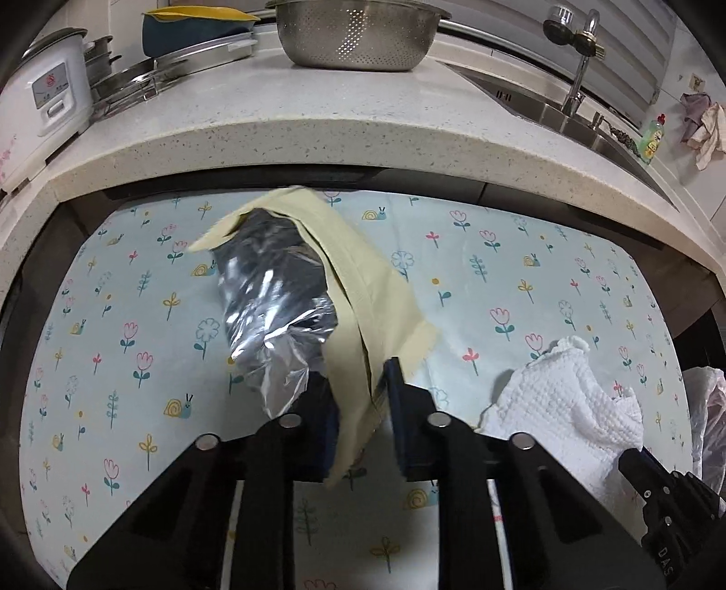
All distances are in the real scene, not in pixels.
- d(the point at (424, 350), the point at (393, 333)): 26 millimetres
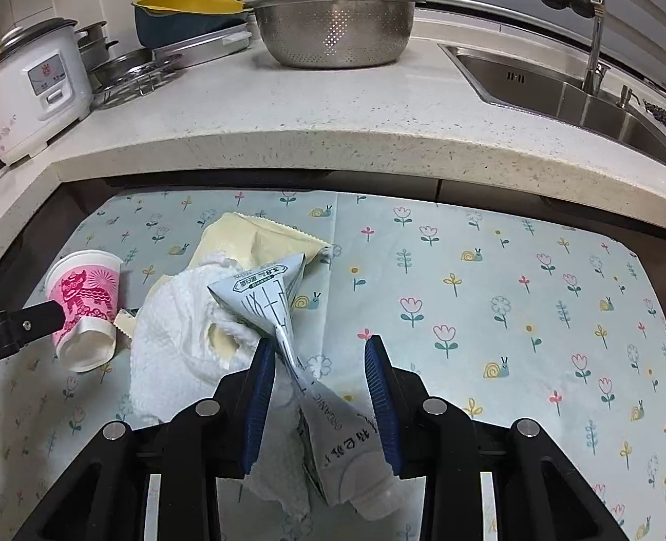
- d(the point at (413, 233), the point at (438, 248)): 26 millimetres
